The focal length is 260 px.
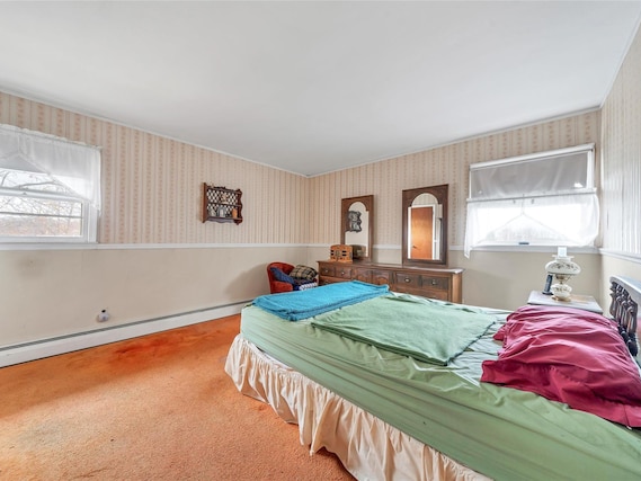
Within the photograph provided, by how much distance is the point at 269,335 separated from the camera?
1.86m

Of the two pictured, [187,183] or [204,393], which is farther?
[187,183]

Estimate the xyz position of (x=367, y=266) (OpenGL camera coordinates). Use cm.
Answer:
(67, -38, -387)

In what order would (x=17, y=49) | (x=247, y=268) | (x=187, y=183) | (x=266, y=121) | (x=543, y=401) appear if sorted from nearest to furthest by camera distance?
1. (x=543, y=401)
2. (x=17, y=49)
3. (x=266, y=121)
4. (x=187, y=183)
5. (x=247, y=268)

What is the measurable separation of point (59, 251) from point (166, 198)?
121 centimetres

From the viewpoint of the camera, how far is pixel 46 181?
2.47 metres

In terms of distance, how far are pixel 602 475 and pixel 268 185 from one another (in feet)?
14.6

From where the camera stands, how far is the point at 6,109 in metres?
2.25

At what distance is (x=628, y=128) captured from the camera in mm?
1942

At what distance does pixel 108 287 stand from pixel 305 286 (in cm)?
254

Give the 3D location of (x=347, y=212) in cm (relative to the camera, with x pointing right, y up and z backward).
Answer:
(45, 49, -461)

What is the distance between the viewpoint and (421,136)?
11.2 feet

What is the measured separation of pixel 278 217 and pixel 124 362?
9.92ft

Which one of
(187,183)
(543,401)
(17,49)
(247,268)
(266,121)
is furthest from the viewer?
(247,268)

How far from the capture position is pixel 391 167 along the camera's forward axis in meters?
4.15

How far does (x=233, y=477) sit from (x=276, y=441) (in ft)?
0.99

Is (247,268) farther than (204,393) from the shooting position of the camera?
Yes

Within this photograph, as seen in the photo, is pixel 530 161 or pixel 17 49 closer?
pixel 17 49

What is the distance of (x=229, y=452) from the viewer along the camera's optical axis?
1.46 m

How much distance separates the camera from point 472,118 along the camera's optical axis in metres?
2.93

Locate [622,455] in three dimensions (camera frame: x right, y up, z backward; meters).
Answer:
(0.82, -0.59, -0.77)

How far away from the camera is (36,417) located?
1.64 metres

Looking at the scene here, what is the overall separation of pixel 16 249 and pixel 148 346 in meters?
1.52
